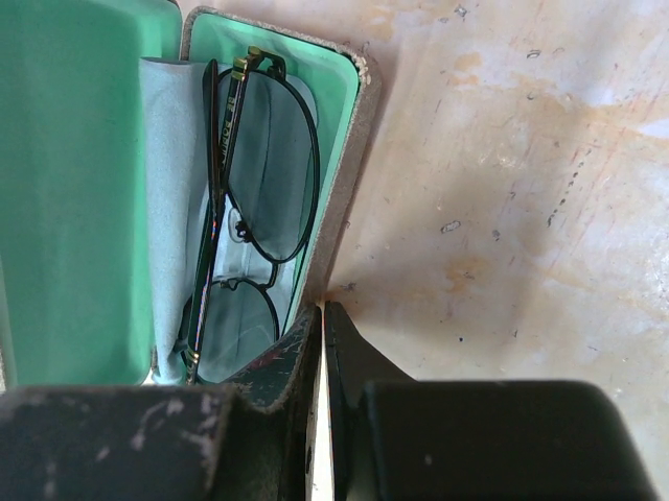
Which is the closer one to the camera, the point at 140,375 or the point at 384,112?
the point at 384,112

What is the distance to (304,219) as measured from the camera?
141 millimetres

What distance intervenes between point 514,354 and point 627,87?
3.00 inches

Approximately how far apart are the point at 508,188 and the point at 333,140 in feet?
0.179

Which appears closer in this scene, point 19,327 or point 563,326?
point 563,326

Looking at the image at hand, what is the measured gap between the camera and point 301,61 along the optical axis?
0.127 meters

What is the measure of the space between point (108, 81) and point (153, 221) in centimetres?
4.9

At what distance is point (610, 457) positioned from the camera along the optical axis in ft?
0.101

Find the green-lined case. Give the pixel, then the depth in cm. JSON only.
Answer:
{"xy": [337, 126], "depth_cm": 12.9}

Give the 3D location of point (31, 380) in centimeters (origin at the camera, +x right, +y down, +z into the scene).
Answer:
(-11.4, 4.8, 15.2)

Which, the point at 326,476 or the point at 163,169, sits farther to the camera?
the point at 326,476

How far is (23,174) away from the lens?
0.129 m

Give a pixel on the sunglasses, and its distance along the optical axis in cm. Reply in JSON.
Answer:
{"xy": [266, 172], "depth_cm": 14.5}

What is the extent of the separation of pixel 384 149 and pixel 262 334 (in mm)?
84

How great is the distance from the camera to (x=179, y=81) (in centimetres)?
13.1

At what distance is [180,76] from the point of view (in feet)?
0.430

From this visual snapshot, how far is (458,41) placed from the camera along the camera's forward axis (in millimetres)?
108

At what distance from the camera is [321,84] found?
0.128m

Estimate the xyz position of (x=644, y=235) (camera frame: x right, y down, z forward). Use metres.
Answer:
(0.076, -0.005, 0.099)
